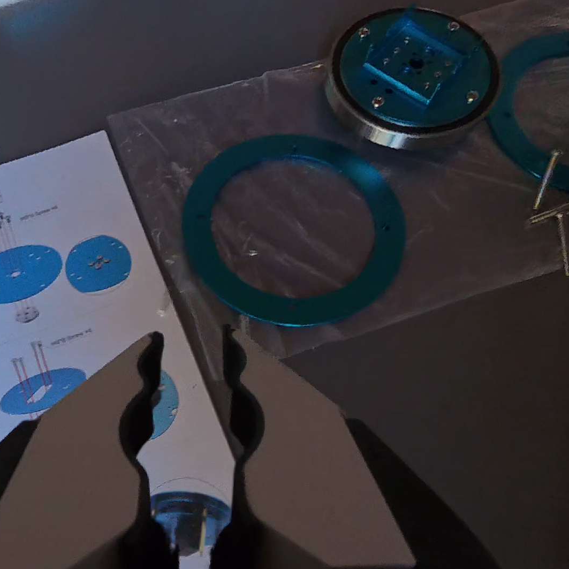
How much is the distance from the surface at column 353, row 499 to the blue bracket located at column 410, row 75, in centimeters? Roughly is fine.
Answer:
26
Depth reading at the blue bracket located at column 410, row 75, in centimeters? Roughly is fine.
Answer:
29
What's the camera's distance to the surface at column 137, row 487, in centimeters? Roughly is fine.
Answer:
7
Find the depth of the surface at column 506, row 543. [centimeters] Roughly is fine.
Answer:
19
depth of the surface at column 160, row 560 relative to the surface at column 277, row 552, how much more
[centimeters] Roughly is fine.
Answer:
10
